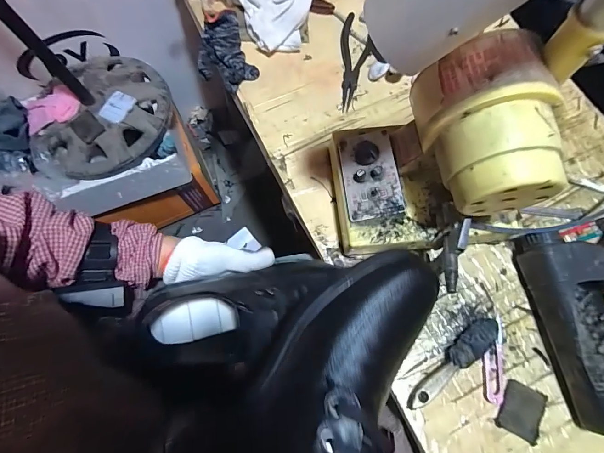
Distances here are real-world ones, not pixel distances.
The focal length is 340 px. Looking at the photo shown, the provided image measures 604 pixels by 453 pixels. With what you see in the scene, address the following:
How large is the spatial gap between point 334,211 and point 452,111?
0.215 metres

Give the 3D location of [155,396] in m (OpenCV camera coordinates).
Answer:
(-0.133, 0.153, 0.306)

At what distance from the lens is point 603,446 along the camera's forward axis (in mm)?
394

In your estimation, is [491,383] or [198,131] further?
[198,131]

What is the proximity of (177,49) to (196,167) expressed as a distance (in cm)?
30.9

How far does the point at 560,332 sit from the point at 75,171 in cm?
82.7

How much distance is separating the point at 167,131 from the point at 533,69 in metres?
0.622

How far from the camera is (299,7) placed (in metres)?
0.571

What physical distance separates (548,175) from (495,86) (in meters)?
0.086

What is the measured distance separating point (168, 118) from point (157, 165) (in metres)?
0.105

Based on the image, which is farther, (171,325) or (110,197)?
(110,197)

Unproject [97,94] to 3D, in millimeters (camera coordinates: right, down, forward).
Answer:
(-424, -274, 682)

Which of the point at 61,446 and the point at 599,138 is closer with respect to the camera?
the point at 61,446

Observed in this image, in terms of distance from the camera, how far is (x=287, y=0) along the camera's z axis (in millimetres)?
567

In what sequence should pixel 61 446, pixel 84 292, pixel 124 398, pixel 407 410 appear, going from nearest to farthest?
pixel 61 446
pixel 124 398
pixel 84 292
pixel 407 410

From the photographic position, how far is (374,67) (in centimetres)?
56.7

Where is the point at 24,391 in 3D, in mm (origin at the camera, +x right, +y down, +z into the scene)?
(-167, 99, 201)

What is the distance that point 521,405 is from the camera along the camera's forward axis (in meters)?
0.398

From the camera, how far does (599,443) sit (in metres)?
0.395

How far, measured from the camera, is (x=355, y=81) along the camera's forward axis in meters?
0.558

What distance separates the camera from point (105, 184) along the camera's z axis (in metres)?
0.680

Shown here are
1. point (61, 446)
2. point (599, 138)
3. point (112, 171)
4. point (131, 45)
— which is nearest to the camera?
point (61, 446)

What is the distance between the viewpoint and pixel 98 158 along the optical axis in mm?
674
